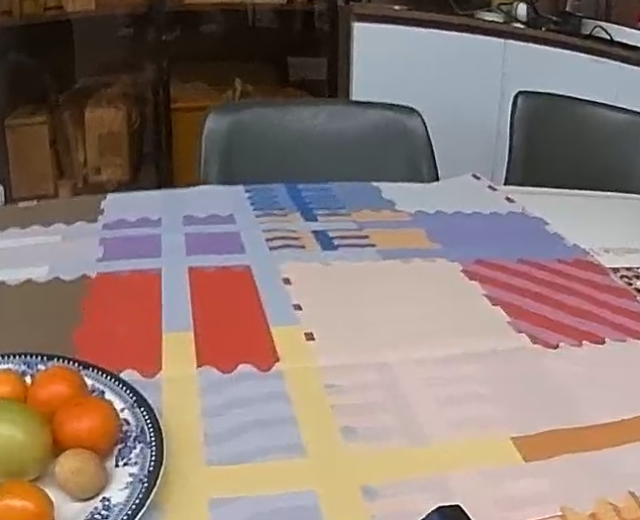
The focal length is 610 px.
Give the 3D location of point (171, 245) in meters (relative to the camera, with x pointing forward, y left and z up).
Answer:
(0.621, 0.153, 0.016)

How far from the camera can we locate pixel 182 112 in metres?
1.344

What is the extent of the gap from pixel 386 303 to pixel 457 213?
29.4 centimetres

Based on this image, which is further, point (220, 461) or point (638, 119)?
point (638, 119)

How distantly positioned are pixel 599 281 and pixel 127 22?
115.2 centimetres

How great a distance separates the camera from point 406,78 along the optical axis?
1337 mm

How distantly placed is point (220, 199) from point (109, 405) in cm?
46.2

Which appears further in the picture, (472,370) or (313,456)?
(472,370)

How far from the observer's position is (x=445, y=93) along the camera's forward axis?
1.372 metres

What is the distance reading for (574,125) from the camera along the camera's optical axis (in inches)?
43.21

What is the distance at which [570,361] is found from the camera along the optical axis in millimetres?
472

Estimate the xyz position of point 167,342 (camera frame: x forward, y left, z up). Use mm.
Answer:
(448, 115, -62)

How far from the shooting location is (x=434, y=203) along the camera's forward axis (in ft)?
2.648

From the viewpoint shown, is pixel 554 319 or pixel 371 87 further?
pixel 371 87

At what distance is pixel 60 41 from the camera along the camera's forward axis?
1298mm

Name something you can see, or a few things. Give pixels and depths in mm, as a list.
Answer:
- blue-and-white plate [140,463]: 309 mm

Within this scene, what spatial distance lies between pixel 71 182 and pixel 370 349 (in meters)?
1.184

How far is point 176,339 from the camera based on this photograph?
45.2 centimetres
